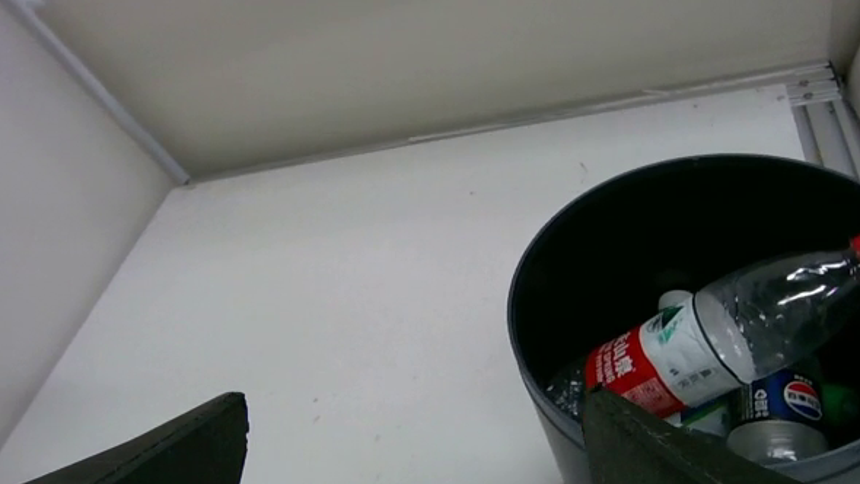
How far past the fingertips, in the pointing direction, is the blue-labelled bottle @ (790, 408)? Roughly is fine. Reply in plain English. Along the gripper's pointing direction, the blue-labelled bottle @ (790, 408) lies ahead of the fingertips by 4 in.
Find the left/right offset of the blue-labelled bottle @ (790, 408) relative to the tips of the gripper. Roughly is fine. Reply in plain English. The lateral offset of the blue-labelled bottle @ (790, 408) from the gripper fingertips is 9 in to the right.
